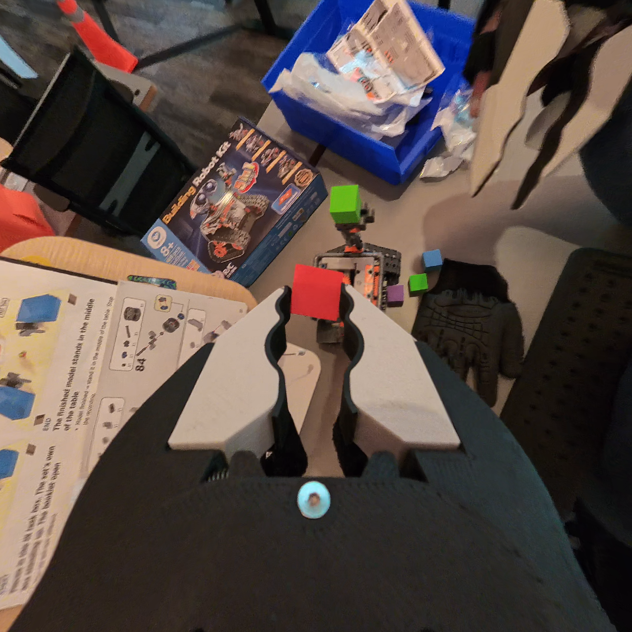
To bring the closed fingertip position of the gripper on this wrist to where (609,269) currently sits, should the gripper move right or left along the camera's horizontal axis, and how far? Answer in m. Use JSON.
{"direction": "right", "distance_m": 0.392}

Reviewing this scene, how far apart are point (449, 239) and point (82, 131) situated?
1206 millimetres

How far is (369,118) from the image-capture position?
1.361ft

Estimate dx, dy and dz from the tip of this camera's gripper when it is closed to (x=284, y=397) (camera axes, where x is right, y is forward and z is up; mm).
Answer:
(-9, -78, -38)

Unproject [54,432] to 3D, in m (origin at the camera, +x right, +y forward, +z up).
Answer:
(-0.230, 0.233, -0.102)

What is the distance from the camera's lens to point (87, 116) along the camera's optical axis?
0.881 m

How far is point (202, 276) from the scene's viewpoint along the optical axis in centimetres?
30.1

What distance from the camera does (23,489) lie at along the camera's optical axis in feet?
0.734

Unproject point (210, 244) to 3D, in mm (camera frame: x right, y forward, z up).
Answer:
(-193, 486, 131)

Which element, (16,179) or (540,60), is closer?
(540,60)

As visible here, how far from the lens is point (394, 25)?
42.0 cm

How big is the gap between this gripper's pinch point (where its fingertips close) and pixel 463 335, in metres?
0.314

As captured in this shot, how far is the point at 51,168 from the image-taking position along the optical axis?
889mm

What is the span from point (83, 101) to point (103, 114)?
11.1cm

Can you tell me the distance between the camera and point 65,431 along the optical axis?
23.6 centimetres

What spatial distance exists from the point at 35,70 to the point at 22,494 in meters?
4.615

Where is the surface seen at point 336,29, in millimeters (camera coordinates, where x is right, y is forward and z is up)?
(38, 495, 536)

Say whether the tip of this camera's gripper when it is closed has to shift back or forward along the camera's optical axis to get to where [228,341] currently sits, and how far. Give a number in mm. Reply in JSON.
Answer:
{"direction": "back", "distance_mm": 58}

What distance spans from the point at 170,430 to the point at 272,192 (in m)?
0.473

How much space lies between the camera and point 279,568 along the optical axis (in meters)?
0.041

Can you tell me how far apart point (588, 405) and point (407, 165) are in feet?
1.349

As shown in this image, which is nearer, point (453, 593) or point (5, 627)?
point (453, 593)

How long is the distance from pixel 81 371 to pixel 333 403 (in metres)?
0.330

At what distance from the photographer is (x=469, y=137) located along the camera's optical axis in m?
0.405

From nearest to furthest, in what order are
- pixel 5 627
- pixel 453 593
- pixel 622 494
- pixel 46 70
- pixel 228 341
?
pixel 453 593 < pixel 228 341 < pixel 5 627 < pixel 622 494 < pixel 46 70

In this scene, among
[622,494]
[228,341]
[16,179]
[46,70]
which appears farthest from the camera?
[46,70]

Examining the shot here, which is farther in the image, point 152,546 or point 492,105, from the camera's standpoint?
point 492,105
